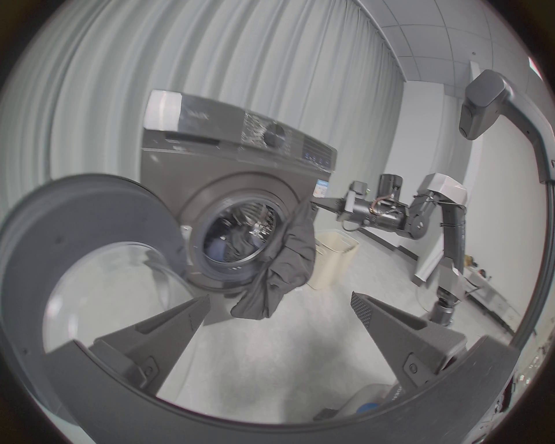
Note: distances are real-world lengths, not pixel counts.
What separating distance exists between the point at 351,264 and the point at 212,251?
133.7 centimetres

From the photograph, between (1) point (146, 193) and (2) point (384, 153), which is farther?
(2) point (384, 153)

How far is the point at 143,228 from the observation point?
0.181 m

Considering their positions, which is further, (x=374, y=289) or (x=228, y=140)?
(x=374, y=289)

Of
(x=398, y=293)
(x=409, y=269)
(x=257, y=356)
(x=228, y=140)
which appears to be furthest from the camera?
(x=409, y=269)

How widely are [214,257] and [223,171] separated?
38.2cm

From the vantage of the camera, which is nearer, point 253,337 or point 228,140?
point 228,140

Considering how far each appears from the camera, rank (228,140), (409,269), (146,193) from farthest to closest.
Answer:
1. (409,269)
2. (228,140)
3. (146,193)

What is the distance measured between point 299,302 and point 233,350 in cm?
47.9

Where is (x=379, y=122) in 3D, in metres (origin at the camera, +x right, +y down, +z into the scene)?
(1.282, -1.241, 1.433)

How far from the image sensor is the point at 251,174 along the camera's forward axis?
0.389 meters

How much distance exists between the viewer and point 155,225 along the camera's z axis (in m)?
0.208

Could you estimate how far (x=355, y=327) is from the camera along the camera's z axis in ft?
2.422

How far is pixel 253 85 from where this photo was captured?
68.6 cm

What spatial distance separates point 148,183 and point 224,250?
1.325 ft

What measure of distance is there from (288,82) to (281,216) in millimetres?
976

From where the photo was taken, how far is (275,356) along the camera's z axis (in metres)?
0.523

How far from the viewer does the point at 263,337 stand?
0.601m

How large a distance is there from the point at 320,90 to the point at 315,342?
1.640m

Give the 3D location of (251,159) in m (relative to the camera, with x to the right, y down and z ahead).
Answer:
(-0.065, -0.156, 0.358)

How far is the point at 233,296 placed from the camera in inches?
22.83

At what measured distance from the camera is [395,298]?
1.031 metres

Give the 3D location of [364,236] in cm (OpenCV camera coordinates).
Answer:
(150.9, 26.2, 237.1)
